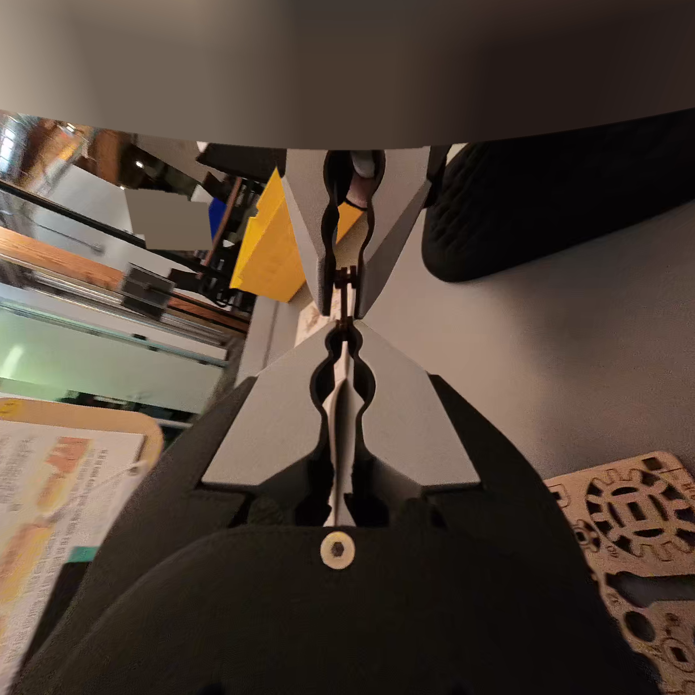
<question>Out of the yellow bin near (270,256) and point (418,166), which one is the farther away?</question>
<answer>yellow bin near (270,256)</answer>
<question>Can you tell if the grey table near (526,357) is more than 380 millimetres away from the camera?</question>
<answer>no</answer>
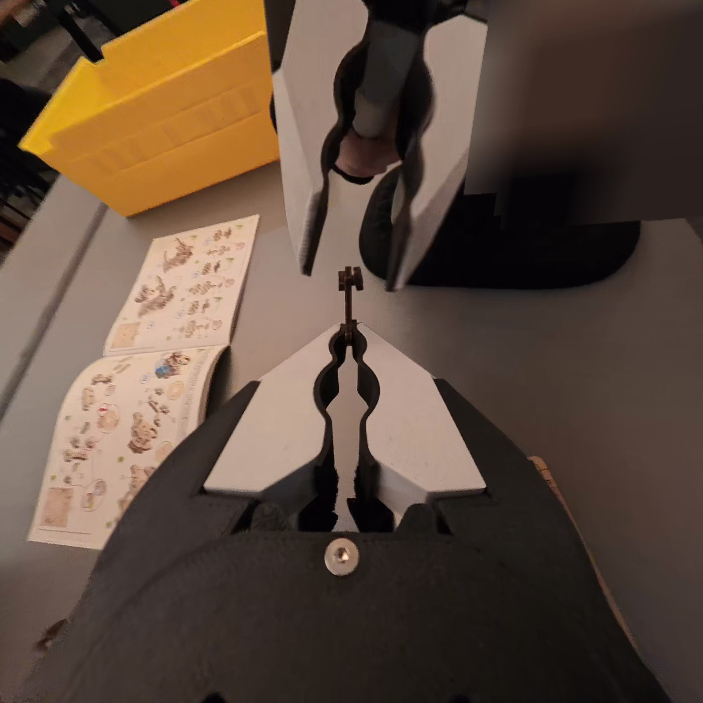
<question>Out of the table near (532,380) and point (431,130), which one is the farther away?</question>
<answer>table near (532,380)</answer>
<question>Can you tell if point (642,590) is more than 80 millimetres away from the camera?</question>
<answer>yes</answer>
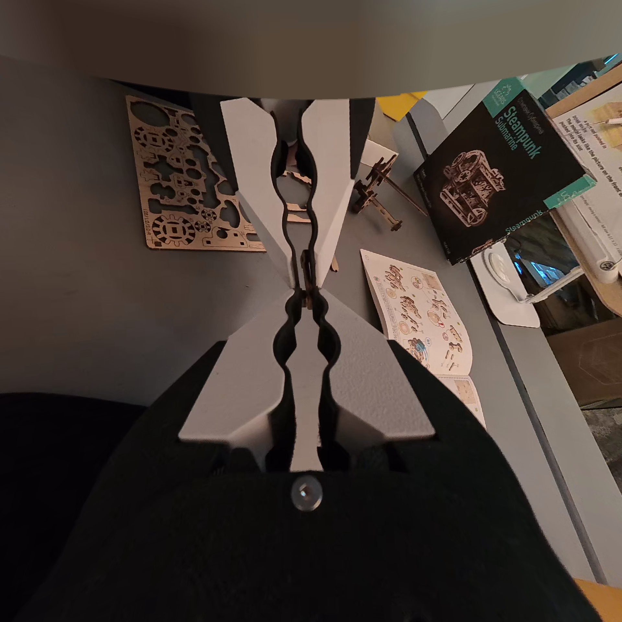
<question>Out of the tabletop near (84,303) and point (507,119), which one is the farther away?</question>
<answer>point (507,119)</answer>
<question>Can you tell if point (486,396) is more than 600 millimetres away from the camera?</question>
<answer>no</answer>
